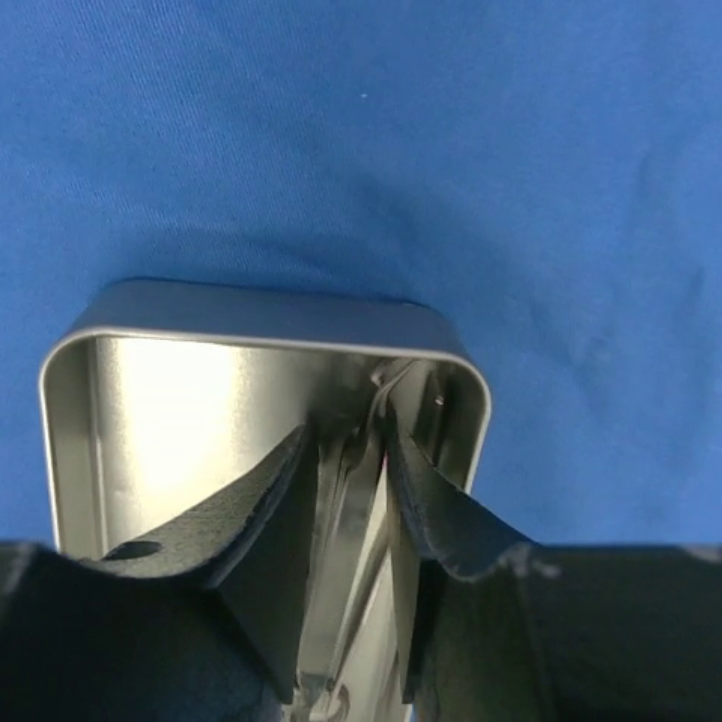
**Question:** If the jaws kept going straight ahead, would they pass within 2 cm of the small pale metal tray seen at <176, 382>? Answer yes or no.
**Answer:** no

